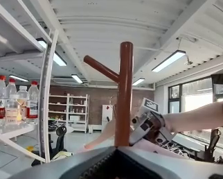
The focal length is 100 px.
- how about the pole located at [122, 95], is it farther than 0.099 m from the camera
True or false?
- True.
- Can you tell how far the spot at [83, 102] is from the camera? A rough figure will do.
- ~4.6 m.
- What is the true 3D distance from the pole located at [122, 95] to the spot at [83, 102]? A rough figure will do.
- ~4.6 m.
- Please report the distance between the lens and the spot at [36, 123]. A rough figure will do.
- ~0.5 m.
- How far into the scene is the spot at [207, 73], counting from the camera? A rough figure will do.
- ~2.4 m.
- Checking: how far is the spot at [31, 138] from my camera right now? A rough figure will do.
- ~3.2 m.
